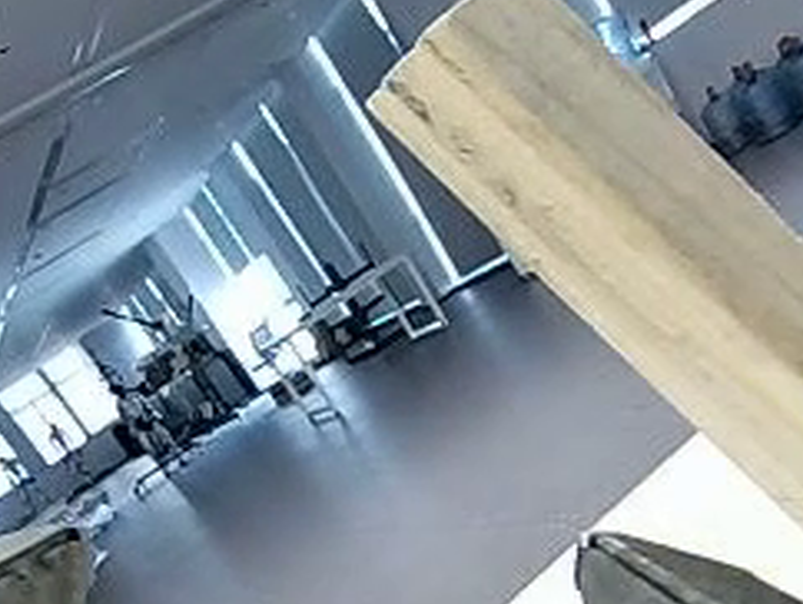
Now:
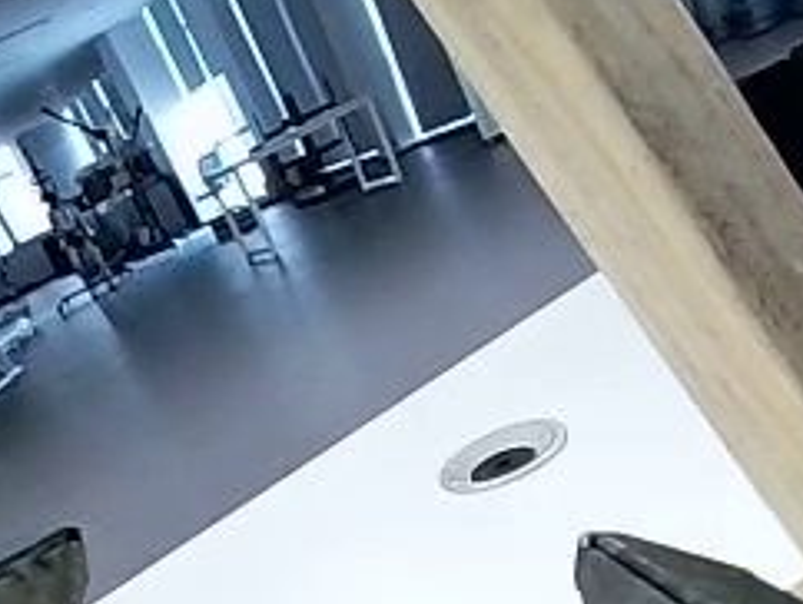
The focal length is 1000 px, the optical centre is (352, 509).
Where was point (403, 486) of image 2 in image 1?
out of view
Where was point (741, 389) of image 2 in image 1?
out of view
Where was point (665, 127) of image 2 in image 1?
out of view
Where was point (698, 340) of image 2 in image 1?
out of view
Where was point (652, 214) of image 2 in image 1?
out of view
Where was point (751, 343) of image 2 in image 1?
out of view
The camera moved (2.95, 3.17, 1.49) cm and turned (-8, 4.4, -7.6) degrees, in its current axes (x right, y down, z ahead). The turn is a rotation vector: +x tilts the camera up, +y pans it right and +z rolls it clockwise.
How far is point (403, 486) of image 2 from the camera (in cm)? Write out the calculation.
Match in image 1: out of view, so can't triangulate
Estimated depth ≈ 47.8 cm
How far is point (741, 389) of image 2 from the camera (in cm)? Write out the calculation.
Match in image 1: out of view, so can't triangulate
Estimated depth ≈ 16.1 cm
